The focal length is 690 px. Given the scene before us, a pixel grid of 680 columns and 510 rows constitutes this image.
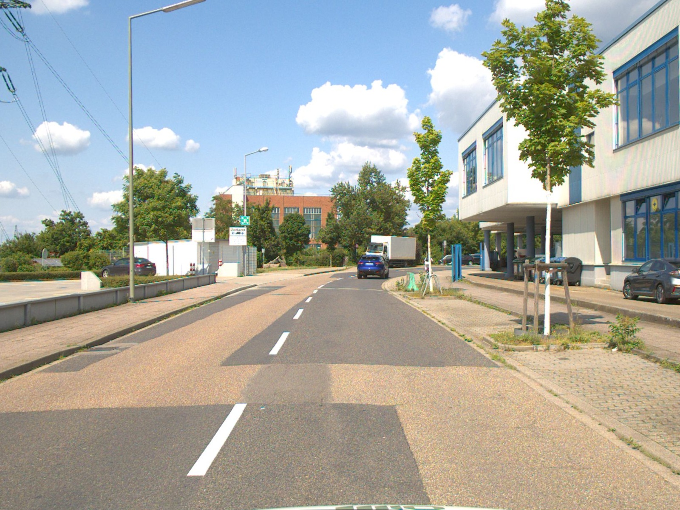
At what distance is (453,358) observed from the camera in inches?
395

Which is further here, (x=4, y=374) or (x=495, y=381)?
(x=4, y=374)

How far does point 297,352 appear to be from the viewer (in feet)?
34.2

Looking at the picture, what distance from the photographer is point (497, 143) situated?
139 ft

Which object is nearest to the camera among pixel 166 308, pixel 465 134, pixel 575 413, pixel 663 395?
pixel 575 413

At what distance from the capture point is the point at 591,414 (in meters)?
6.80

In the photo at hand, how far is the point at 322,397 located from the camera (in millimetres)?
7062

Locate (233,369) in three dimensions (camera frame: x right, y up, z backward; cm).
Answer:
(-137, -142, -891)

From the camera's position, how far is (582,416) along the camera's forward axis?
256 inches

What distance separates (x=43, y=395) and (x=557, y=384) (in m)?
5.81

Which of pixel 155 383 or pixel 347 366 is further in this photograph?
pixel 347 366

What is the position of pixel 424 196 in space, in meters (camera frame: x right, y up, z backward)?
(3.23, 2.12, -26.18)

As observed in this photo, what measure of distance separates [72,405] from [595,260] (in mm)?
31187

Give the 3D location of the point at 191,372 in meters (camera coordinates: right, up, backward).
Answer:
(-1.87, -1.41, -8.71)

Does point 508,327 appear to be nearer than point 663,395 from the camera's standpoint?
No

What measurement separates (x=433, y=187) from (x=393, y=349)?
15.9m

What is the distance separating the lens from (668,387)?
7.75m

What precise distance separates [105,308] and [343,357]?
418 inches

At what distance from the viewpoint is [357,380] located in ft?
26.5

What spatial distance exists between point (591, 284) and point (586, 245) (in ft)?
6.79

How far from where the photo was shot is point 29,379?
336 inches

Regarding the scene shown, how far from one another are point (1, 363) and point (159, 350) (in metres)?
2.39

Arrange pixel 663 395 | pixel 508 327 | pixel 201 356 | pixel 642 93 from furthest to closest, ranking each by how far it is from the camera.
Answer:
pixel 642 93
pixel 508 327
pixel 201 356
pixel 663 395
